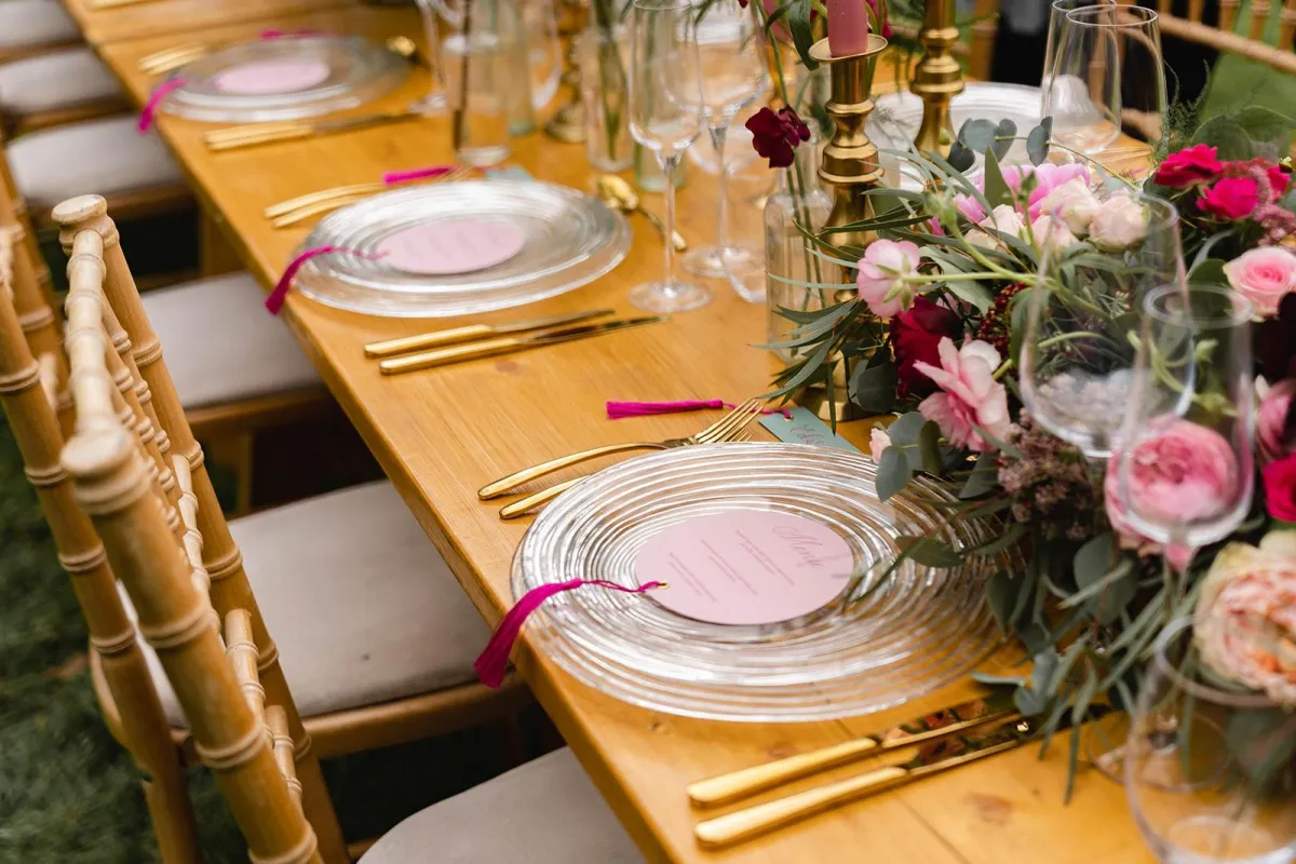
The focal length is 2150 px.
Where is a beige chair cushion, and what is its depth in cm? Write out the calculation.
Position in the image: (352, 602)
Endpoints: (244, 559), (480, 650)
Size in the image = √((480 − 244)² + (650 − 559)²) = 253 px
Real size ≈ 21.5 cm
Distance = focal length × real size / size in the image = 2150 × 21.5 / 253 = 182.7 cm
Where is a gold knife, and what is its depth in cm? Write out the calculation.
Position in the image: (873, 780)
Endpoints: (698, 838), (1102, 706)
Size in the image = √((1102 − 698)² + (838 − 706)²) = 425 px
Real size ≈ 24.5 cm
Distance = focal length × real size / size in the image = 2150 × 24.5 / 425 = 123.9 cm
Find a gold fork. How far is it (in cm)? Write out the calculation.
Position in the image: (669, 443)
Endpoints: (477, 489), (759, 415)
Size in the image = √((759 − 477)² + (489 − 415)²) = 292 px
Real size ≈ 21.4 cm
Distance = focal length × real size / size in the image = 2150 × 21.4 / 292 = 157.6 cm
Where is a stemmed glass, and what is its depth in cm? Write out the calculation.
Position in the image: (1093, 331)
Endpoints: (1054, 432), (1145, 196)
Size in the image = √((1145 − 1054)² + (432 − 196)²) = 253 px
Real size ≈ 14.5 cm
Distance = focal length × real size / size in the image = 2150 × 14.5 / 253 = 123.2 cm
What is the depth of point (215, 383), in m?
2.276
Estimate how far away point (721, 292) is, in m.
1.836
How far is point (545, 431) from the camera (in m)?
1.610
